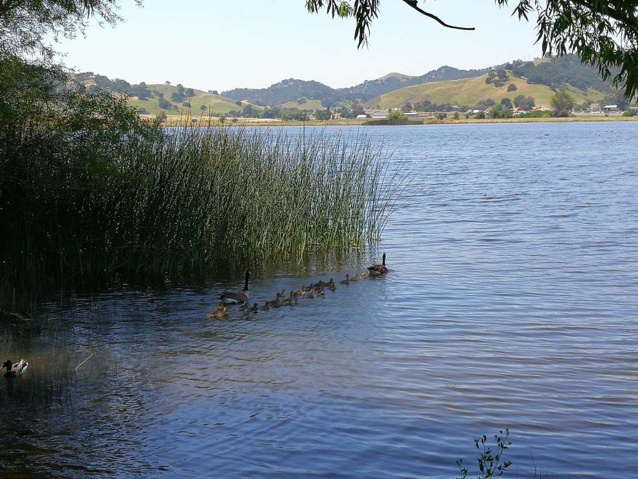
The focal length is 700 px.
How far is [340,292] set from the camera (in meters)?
12.4

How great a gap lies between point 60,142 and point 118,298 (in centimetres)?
264

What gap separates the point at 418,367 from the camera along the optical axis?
7.96m

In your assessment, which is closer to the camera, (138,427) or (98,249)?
(138,427)

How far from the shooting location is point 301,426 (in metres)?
6.24

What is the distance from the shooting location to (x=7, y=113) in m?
9.20

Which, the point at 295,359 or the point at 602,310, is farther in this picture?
the point at 602,310

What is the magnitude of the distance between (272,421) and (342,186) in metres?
9.85

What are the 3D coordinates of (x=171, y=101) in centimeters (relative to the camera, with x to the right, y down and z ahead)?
(-878, -819, 4194)

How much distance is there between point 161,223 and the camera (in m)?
12.4

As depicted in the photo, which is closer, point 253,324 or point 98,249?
point 253,324

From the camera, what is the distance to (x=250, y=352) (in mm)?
8586

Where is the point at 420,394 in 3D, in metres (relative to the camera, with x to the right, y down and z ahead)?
(1.02, 1.55, 7.07)

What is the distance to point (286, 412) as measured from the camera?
657cm

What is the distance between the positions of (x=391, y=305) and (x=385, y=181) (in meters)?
21.7

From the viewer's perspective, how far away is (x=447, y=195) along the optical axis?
28453mm

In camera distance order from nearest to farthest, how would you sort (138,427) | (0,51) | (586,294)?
(138,427)
(0,51)
(586,294)

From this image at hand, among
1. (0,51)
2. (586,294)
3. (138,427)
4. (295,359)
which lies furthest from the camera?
(586,294)

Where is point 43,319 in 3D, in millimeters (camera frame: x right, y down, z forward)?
(-3860, 1123, 9875)

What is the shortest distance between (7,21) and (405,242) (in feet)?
34.4

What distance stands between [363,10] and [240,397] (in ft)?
12.8

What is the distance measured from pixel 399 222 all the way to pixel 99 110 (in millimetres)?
12175

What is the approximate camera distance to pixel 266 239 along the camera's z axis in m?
14.1
